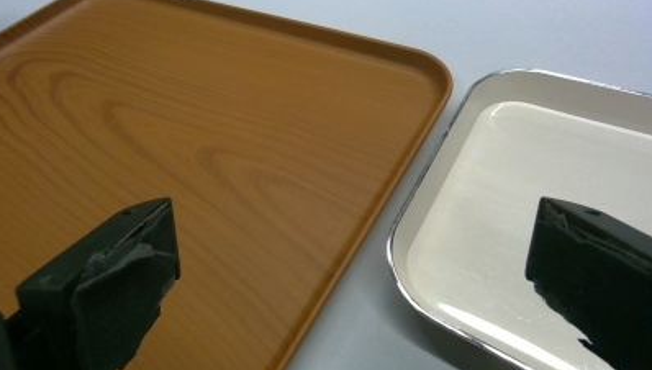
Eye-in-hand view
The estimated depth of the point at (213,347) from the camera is 14.6 centimetres.
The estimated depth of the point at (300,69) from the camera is 24.4 centimetres.
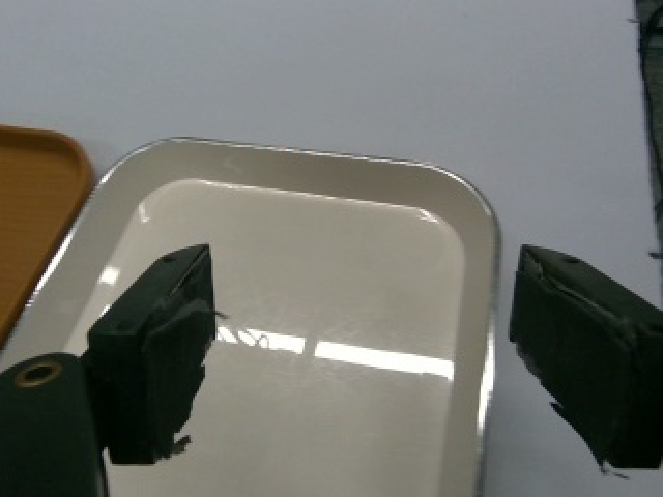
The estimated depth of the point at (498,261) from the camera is 15.1 centimetres.
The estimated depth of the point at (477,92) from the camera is 20.0 centimetres.
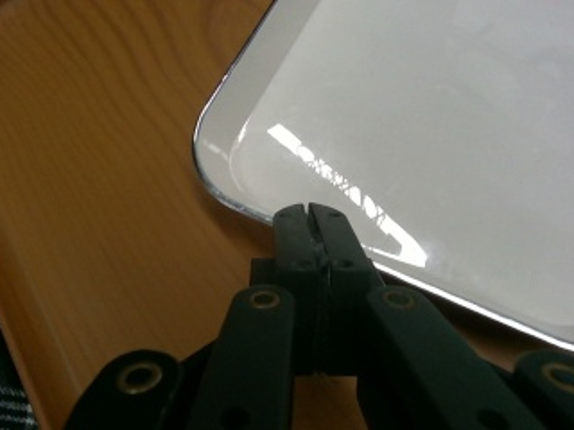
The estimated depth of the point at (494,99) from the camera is 14.7 centimetres.
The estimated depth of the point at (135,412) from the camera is 4.7 centimetres.
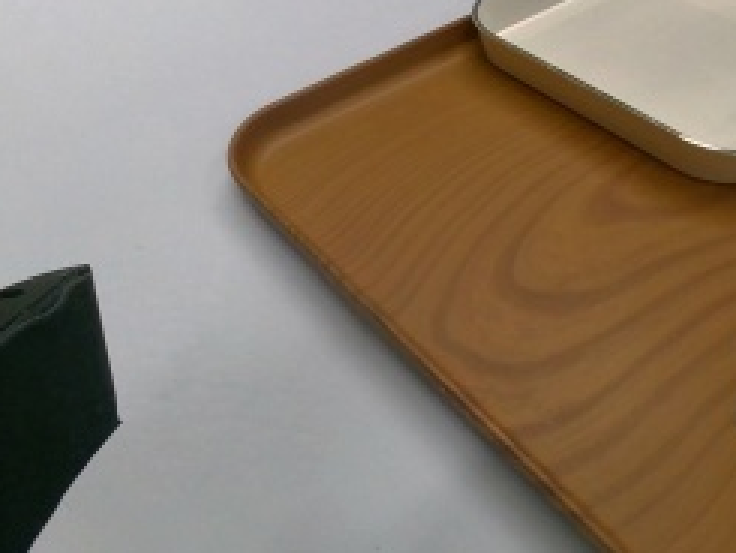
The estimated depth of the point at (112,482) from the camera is 17.5 centimetres.
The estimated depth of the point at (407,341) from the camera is 18.9 centimetres.
